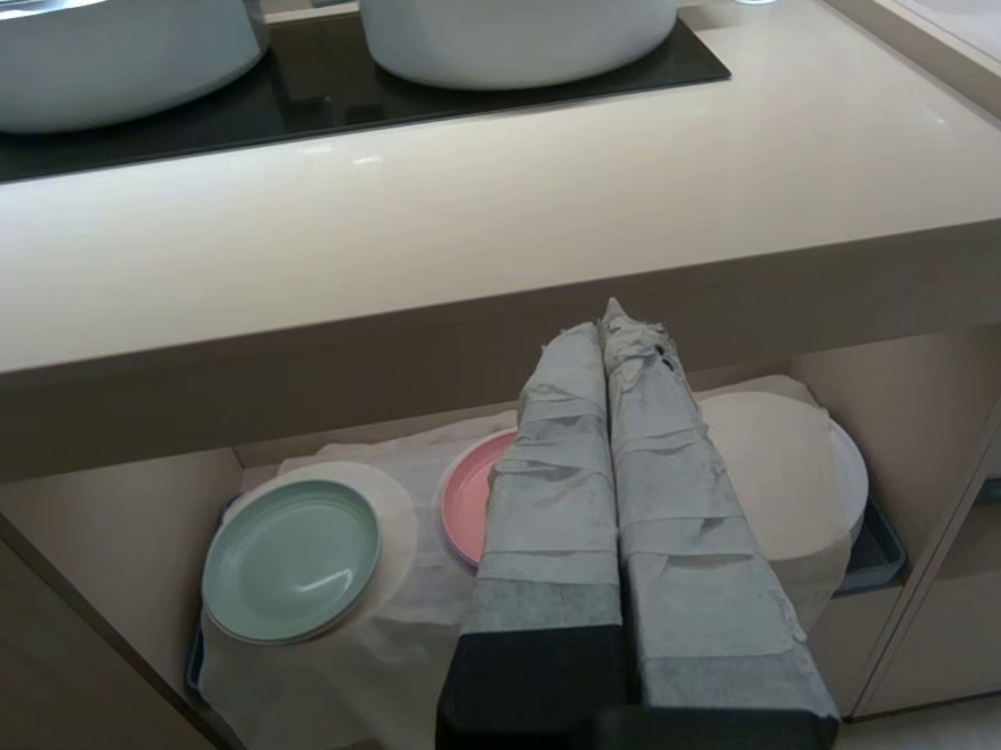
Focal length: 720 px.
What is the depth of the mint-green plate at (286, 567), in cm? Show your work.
Real size ≈ 19.2 cm
Endpoints: (245, 640), (336, 483)
Size in the image = √((336 - 245)² + (640 - 483)²) = 181 px
Depth = focal length · real size / size in the image = 720 · 19.2 / 181 = 76.4 cm
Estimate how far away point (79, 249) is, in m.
0.518
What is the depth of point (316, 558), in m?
0.787
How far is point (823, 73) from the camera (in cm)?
63.7
